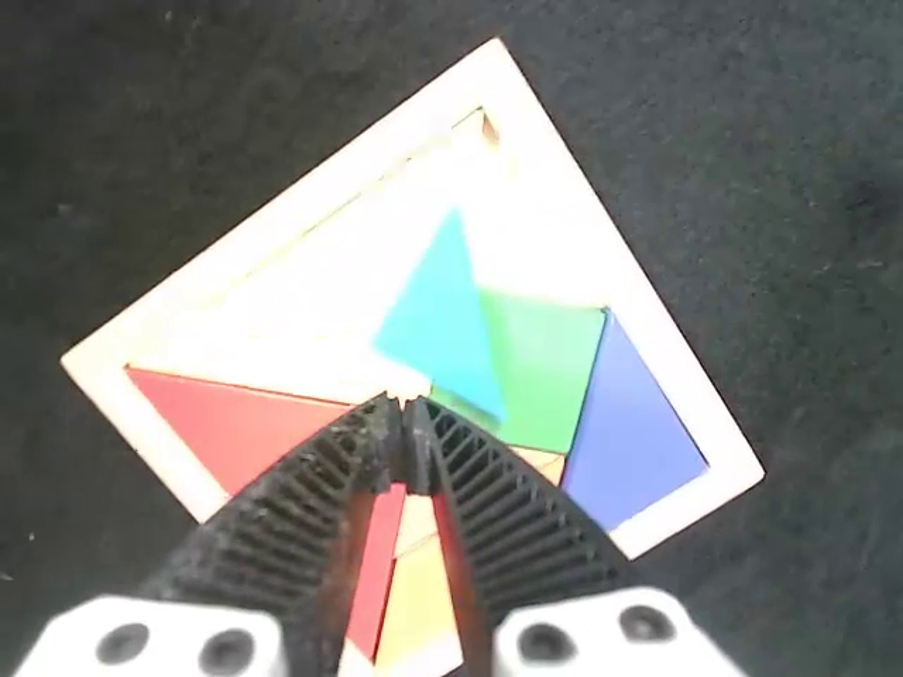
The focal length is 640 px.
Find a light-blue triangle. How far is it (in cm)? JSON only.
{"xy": [440, 318], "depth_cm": 15.3}
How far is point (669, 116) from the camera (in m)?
0.148
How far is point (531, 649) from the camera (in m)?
0.075
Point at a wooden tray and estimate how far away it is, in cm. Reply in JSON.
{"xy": [284, 212], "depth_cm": 14.7}
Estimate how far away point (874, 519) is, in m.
0.177
